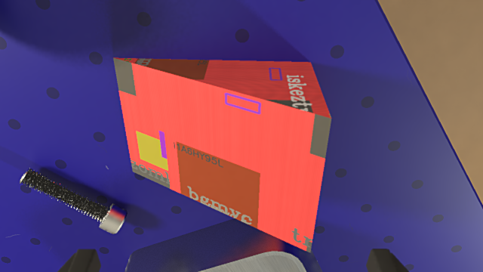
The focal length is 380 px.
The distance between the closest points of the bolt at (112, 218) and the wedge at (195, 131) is 4.0 centimetres.
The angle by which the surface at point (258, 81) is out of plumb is 0°.
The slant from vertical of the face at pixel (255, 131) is 60°.
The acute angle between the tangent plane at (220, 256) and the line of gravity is 0°.
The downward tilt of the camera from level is 59°.
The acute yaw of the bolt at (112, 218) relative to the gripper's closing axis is 35°.
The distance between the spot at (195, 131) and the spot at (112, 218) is 13.7 centimetres.
